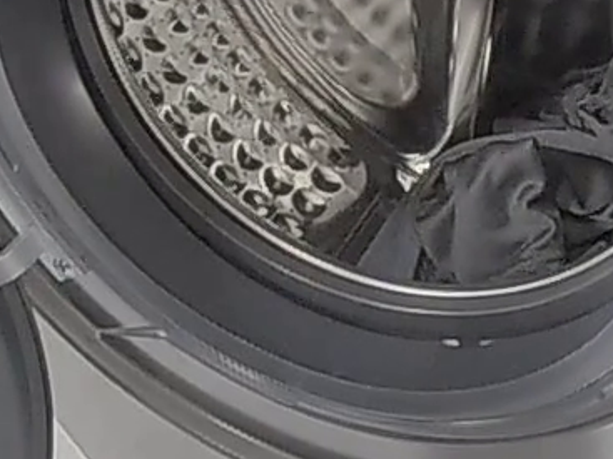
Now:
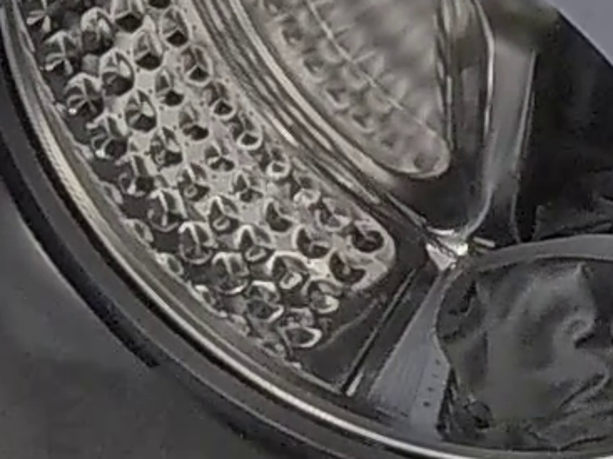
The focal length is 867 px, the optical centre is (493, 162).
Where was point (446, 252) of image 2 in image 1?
[412, 173]
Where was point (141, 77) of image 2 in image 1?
[154, 8]
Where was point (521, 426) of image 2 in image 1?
[482, 275]
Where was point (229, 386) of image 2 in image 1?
[241, 239]
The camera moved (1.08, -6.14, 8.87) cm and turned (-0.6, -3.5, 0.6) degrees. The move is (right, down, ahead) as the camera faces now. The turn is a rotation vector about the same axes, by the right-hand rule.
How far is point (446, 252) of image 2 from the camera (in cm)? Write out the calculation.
In image 1: (412, 173)
Lens distortion: small
Without the rotation = (412, 173) rotated by (0.6, 3.5, -0.6) degrees = (465, 164)
Disparity in y = 164 - 252 = -88 px
Pixels from centre = 164 - 162 = 2 px
Depth = (focal length * move down - pixels from centre * move ahead) / disparity = (867 * (-6.14) - 2 * 8.87) / (-88) = (-5323.38 - 17.74) / (-88) = -5341.12 / (-88) = 60.7 cm
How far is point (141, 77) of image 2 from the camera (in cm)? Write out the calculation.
In image 1: (154, 8)
Lens distortion: too large to triangulate
Depth ≈ 50.2 cm
